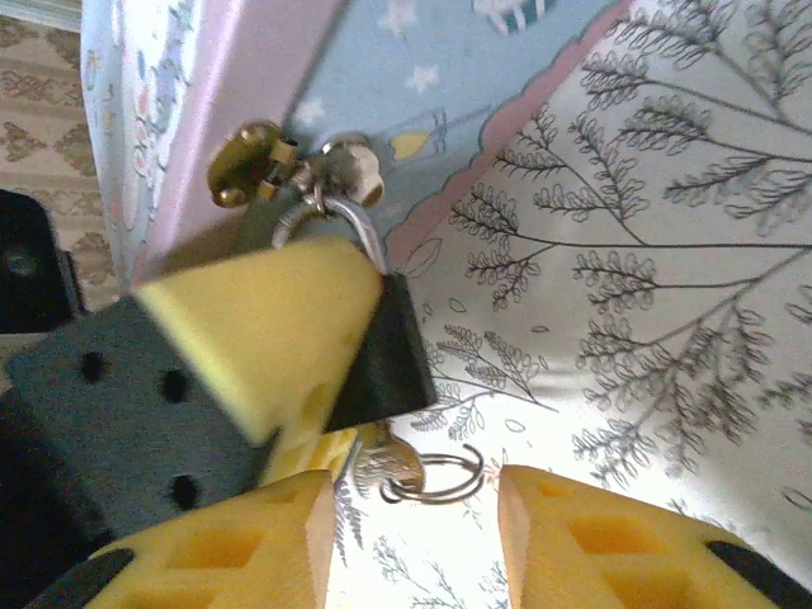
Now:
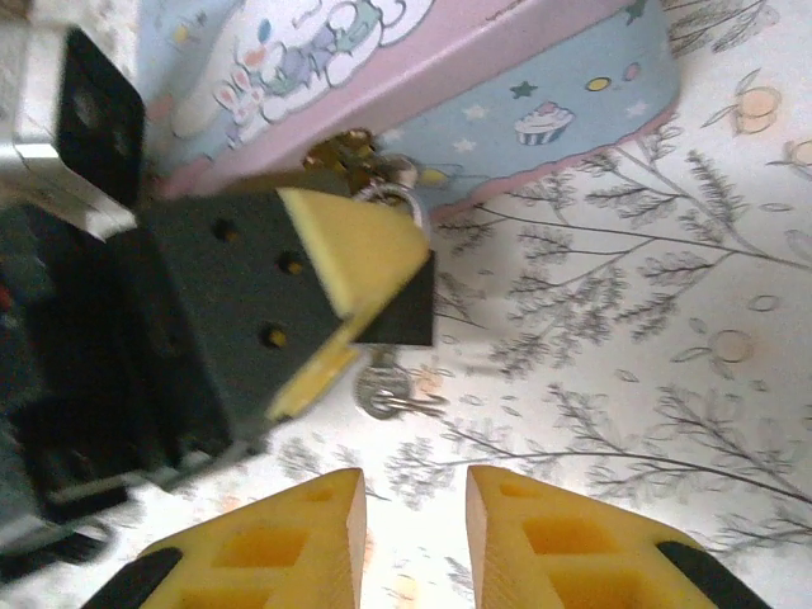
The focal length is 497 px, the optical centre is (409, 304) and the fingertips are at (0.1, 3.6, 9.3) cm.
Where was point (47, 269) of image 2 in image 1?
out of view
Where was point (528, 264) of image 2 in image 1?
[597, 313]
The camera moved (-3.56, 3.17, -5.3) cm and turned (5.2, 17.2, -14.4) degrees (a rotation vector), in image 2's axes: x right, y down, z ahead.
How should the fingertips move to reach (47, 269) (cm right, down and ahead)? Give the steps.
Same point in image 1: out of view, so can't triangulate
Estimated depth: about 9.9 cm
Right of the camera = (x - centre x) * depth / focal length = (47 - 409) * 9.9 / 497 = -7.2 cm
Down from the camera = (y - centre y) * depth / focal length = (269 - 304) * 9.9 / 497 = -0.7 cm
Offset = (right, down, depth) - fingertips = (-7.2, -0.7, 9.9) - (0.1, 3.6, 9.3) = (-7.3, -4.3, 0.6) cm
Between the fingers? no
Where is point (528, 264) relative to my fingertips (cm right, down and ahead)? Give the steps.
Same point in image 1: (597, 313)
Lens distortion: small
Corrected for the turn = (597, 313) rotated by (-5.2, -17.2, 14.4) degrees = (429, 382)
Parallax in y = 382 - 264 = 118 px
Pixels from centre = 382 - 304 = 78 px
Depth = (focal length * move down - pixels from centre * move ahead) / parallax = (497 * 3.17 - 78 * (-5.3)) / 118 = (1575.49 - (-413.4)) / 118 = 1988.89 / 118 = 16.9 cm
Right of the camera = (x - centre x) * depth / focal length = (528 - 409) * 16.9 / 497 = 4.0 cm
Down from the camera = (y - centre y) * depth / focal length = (264 - 304) * 16.9 / 497 = -1.4 cm
Offset = (right, down, depth) - fingertips = (4.0, -1.4, 16.9) - (0.1, 3.6, 9.3) = (3.9, -5.0, 7.6) cm
Between the fingers? no
